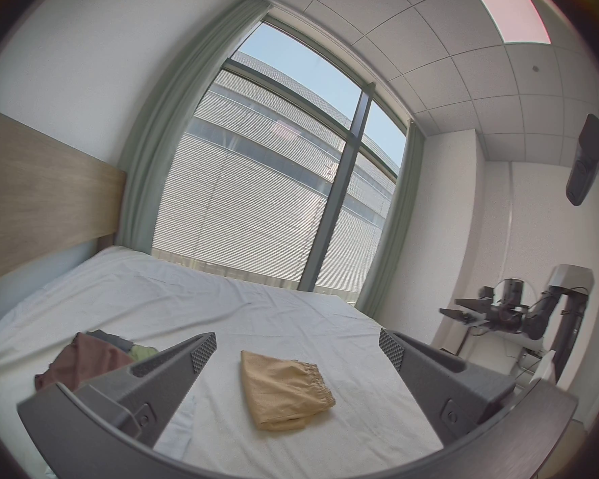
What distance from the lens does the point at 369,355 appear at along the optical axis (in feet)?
2.422

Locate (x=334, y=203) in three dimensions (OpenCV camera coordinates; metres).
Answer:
(0.333, -0.342, 1.634)

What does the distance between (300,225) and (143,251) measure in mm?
1261

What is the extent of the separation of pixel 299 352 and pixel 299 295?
2.444 ft

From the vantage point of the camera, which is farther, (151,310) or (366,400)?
(151,310)

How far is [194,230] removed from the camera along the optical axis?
1.161 m

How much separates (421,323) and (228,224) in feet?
7.146

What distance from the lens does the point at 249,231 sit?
1.368m

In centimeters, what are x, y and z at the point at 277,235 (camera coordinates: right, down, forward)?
(-19.1, -3.1, 149.5)

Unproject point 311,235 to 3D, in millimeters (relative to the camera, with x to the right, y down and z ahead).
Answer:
(117, -34, 1675)

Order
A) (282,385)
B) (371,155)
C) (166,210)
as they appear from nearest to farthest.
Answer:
(282,385) → (166,210) → (371,155)

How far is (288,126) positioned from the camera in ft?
4.600

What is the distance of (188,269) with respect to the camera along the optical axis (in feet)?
3.328

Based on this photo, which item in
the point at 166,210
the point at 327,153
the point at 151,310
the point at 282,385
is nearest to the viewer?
the point at 282,385

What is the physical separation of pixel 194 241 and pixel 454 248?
99.24 inches

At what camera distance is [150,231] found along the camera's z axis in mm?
933

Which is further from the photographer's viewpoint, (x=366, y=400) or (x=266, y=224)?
(x=266, y=224)

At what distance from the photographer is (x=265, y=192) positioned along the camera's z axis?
139.6 cm

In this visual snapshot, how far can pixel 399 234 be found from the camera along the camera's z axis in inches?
78.44

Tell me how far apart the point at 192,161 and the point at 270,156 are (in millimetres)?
617

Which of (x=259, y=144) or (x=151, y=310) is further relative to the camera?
(x=259, y=144)

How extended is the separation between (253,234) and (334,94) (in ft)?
5.717

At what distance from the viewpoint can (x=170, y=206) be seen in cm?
105.8
